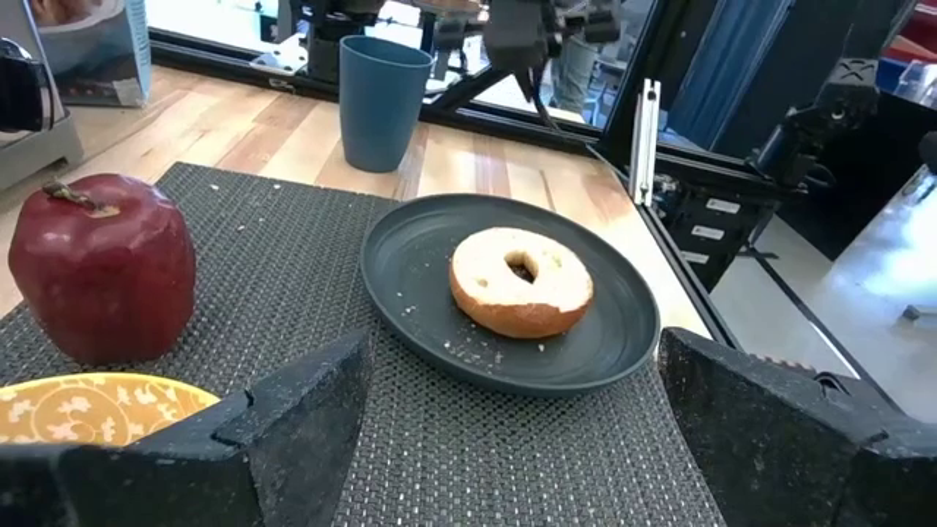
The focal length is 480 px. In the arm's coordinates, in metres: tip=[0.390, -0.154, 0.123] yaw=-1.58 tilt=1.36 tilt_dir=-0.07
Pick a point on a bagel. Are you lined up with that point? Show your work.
Bagel: at (529, 305)
Spot straight below the gripper: below the image
Gap right in the image ≈ 0.044 m
Gap up in the image ≈ 0.138 m
Image right, in the arm's axes = (cos(yaw), sin(yaw)) = (cos(-1.58), sin(-1.58)) = (-0.009, -1.000)
Image up, in the arm's axes = (-sin(yaw), cos(yaw)) = (1.000, -0.009)
Move = gap right × image right + gap up × image up = 0.044 × (-0.009, -1.000) + 0.138 × (1.000, -0.009) = (0.138, -0.045) m
Goal = tip + move = (0.390, -0.154) + (0.138, -0.045) = (0.528, -0.199) m
Length of the move = √(0.138² + (-0.045)²) = 0.145 m
Lined up (within 0.02 m)? 0.145 ≥ 0.02, so no
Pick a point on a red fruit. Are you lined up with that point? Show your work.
Red fruit: at (103, 253)
Spot straight below the gripper: below the image
Gap right in the image ≈ -0.143 m
Gap up in the image ≈ 0.072 m
Image right, in the arm's axes = (cos(yaw), sin(yaw)) = (cos(-1.58), sin(-1.58)) = (-0.009, -1.000)
Image up, in the arm's axes = (-sin(yaw), cos(yaw)) = (1.000, -0.009)
Move = gap right × image right + gap up × image up = -0.143 × (-0.009, -1.000) + 0.072 × (1.000, -0.009) = (0.073, 0.142) m
Goal = tip + move = (0.390, -0.154) + (0.073, 0.142) = (0.463, -0.012) m
Length of the move = √(0.073² + 0.142²) = 0.160 m
Lined up (within 0.02 m)? 0.160 ≥ 0.02, so no
